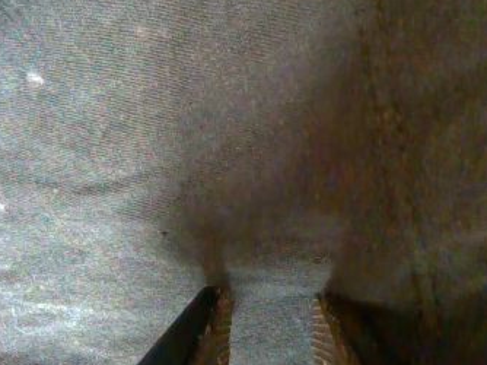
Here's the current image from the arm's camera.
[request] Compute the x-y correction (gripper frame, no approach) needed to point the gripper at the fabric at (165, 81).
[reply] The gripper should go 18 mm to the left and 47 mm up.
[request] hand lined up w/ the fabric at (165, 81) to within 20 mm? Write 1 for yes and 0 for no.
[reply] 0
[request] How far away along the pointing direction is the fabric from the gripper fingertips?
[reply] Something like 6 mm.
